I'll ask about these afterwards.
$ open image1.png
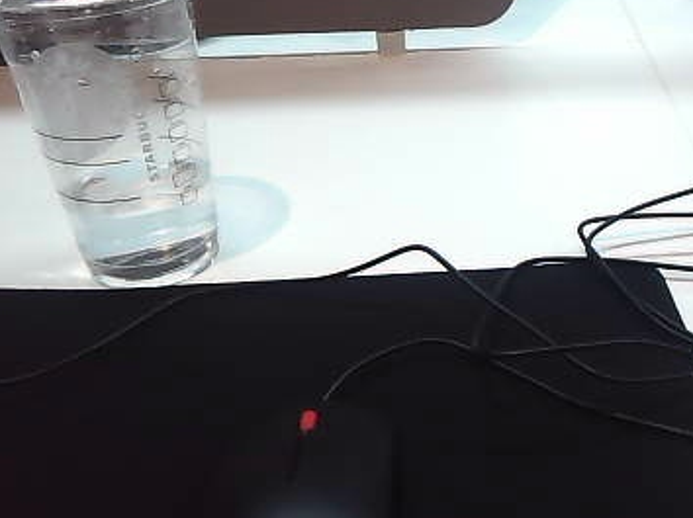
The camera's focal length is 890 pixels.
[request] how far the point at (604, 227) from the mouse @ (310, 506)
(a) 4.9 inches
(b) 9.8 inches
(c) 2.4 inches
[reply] b
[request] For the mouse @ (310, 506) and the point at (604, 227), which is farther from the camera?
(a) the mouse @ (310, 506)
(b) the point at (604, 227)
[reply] b
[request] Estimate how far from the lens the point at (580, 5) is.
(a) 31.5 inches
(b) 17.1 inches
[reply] a
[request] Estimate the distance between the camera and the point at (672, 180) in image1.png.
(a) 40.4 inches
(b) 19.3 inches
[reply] b
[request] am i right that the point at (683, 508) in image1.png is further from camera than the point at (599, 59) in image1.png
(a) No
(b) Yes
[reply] a
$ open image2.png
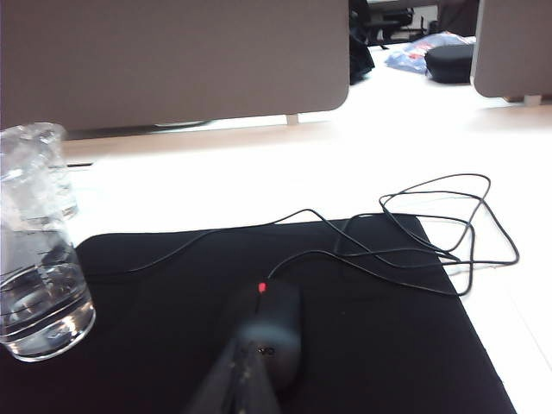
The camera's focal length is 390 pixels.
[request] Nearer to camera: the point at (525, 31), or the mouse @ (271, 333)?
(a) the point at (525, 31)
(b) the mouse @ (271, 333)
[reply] b
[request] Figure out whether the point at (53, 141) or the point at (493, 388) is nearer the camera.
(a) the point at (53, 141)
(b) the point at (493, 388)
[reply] b
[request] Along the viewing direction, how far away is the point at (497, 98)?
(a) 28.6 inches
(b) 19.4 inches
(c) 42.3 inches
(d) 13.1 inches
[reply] a
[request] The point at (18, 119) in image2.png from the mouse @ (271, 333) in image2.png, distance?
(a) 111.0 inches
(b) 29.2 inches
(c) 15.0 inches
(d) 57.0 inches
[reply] b
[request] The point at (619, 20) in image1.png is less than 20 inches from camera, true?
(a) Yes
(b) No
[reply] b
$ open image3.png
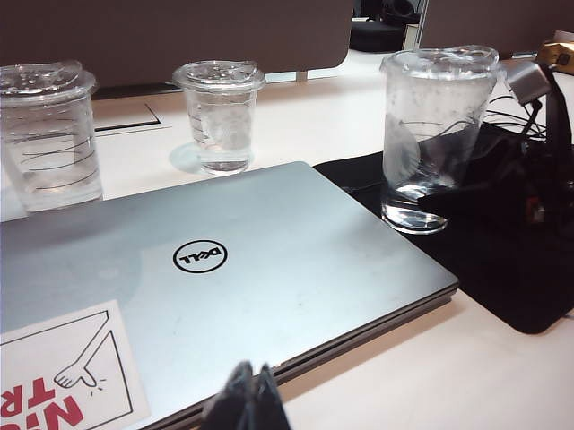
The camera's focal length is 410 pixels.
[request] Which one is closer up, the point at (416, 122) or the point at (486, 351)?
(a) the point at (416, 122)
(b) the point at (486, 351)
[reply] b
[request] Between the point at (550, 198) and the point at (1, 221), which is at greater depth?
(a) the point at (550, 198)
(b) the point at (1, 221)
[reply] b
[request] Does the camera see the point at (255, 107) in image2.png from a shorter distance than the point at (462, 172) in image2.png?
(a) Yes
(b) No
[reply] b
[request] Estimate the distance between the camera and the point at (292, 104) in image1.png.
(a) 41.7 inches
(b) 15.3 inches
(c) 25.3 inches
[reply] c
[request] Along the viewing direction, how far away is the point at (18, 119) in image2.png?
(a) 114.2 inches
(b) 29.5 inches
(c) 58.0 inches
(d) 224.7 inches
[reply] b
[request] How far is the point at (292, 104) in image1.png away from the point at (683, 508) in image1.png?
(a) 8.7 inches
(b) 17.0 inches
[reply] b
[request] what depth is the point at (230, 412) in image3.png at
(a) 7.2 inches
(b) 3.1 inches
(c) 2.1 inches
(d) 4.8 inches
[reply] b
